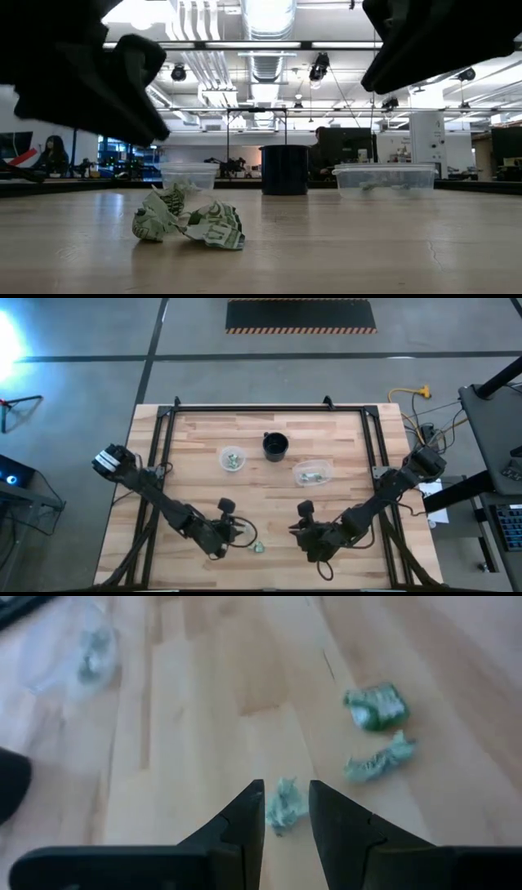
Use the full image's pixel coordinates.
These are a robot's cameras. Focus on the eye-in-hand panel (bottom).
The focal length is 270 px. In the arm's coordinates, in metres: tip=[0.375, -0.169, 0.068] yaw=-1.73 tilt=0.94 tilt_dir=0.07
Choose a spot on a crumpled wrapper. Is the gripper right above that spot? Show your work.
Crumpled wrapper: at (284, 807)
Going straight down, the gripper lands at: (310, 826)
Gap right in the picture ~ -0.010 m
Gap up in the picture ~ 0.006 m
Picture right, in the arm's axes = (cos(yaw), sin(yaw)) = (cos(-1.73), sin(-1.73)) = (-0.159, -0.987)
Picture up, in the arm's axes = (-sin(yaw), cos(yaw)) = (0.987, -0.159)
Move = gap right * picture right + gap up * picture up = -0.010 * (-0.159, -0.987) + 0.006 * (0.987, -0.159) = (0.008, 0.009) m
Target = tip + move = (0.375, -0.169) + (0.008, 0.009) = (0.383, -0.160) m
Length of the move = sqrt(0.008**2 + 0.009**2) = 0.012 m
Lined up (within 0.02 m)? 0.012 < 0.02, so yes
